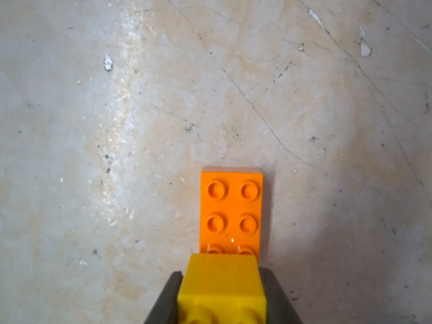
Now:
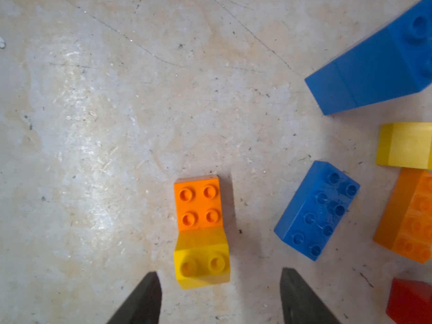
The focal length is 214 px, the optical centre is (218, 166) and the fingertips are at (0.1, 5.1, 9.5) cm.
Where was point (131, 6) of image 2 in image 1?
[272, 72]
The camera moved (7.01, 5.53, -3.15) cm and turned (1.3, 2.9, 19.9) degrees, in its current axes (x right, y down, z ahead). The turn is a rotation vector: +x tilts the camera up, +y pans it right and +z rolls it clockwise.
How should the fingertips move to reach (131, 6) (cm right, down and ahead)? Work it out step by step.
Same point in image 1: (272, 72)
Lens distortion: small
Without the rotation = (272, 72) rotated by (-1.3, -2.9, -19.9) degrees = (227, 68)
Shift in x = 227 - 131 = 96 px
Pixels from centre = 227 - 218 = 9 px
Depth = (focal length * move right - pixels from centre * move ahead) / shift = (214 * 7.01 - 9 * (-3.15)) / 96 = (1500.14 - (-28.35)) / 96 = 1528.49 / 96 = 15.9 cm
Right of the camera: about -6.5 cm
Down from the camera: about -11.1 cm
From the fingertips = (right, down, depth) - fingertips = (-6.5, -11.1, 15.9) - (0.1, 5.1, 9.5) = (-6.6, -16.2, 6.4) cm
If I closed now, would that point be between the fingertips? no
